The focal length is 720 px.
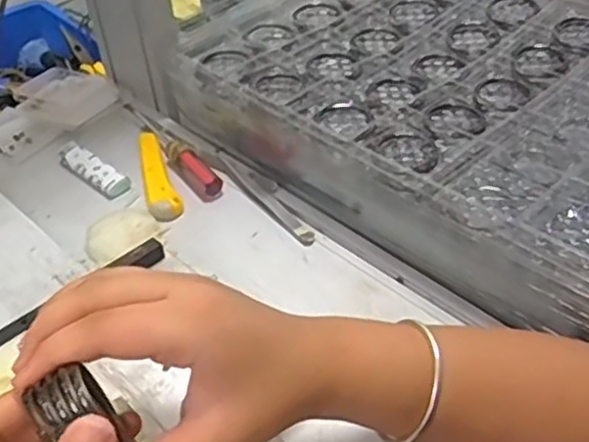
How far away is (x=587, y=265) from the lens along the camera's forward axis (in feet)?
1.342

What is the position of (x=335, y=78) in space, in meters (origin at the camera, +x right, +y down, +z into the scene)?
(0.036, -0.119, 0.605)

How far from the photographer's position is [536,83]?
0.567 metres

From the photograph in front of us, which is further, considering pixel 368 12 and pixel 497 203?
pixel 368 12

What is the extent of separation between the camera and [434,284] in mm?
499

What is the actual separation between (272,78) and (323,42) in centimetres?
7.4

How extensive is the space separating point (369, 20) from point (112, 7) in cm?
23.3

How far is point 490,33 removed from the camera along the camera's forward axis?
634 mm

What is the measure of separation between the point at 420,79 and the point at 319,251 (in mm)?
173

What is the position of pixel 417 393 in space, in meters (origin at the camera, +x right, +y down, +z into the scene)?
(0.060, 0.084, 0.346)

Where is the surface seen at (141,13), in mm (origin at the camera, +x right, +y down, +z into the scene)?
(-128, -176, 628)

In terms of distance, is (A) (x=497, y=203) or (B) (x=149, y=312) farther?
(A) (x=497, y=203)

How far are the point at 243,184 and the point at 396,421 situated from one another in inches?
11.56

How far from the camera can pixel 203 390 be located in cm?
30.5

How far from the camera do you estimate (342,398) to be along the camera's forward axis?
331mm

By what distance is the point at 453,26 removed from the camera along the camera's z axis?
2.118ft

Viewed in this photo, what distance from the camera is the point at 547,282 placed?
417 millimetres

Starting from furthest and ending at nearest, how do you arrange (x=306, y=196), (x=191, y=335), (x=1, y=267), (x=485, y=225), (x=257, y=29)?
(x=257, y=29) > (x=306, y=196) > (x=1, y=267) > (x=485, y=225) > (x=191, y=335)

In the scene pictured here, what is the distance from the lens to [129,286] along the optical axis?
311mm

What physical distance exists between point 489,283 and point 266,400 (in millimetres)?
217

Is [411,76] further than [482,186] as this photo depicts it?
Yes

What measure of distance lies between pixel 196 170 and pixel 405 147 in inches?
7.12

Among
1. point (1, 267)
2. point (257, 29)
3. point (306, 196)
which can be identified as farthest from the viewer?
point (257, 29)
